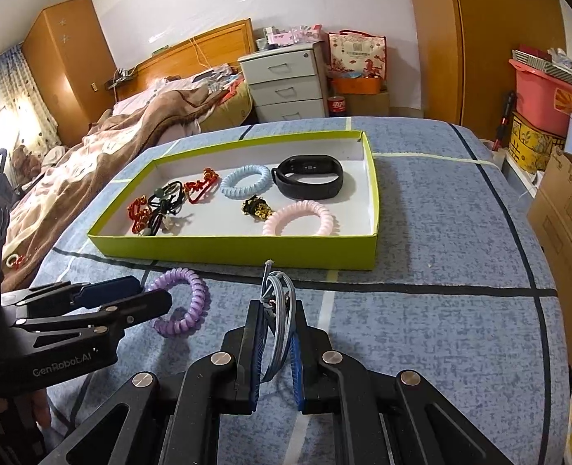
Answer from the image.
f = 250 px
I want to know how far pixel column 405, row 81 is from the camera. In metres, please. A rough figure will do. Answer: 1.32 m
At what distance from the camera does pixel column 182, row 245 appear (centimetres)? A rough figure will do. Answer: 18 cm
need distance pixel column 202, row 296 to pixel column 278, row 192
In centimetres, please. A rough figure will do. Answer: 12 cm
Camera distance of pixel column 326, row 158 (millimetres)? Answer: 234 mm
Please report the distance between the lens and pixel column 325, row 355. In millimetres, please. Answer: 77 mm
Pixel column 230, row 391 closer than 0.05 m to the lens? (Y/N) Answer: N
